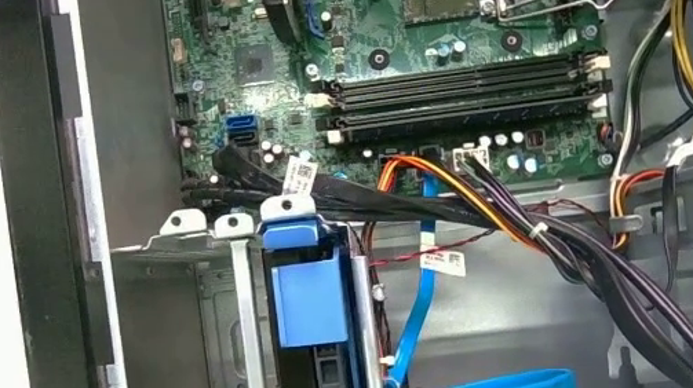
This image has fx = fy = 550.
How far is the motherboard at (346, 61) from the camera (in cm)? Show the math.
True span ≈ 24.3 cm
Edge pixels: (171, 61), (606, 61)
Apparent span = 606 - 171 = 435 px
Depth = focal length * true span / apparent span = 550 * 24.3 / 435 = 30.7 cm
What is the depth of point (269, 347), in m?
0.19
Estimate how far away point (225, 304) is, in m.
0.33
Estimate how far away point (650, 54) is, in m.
0.30
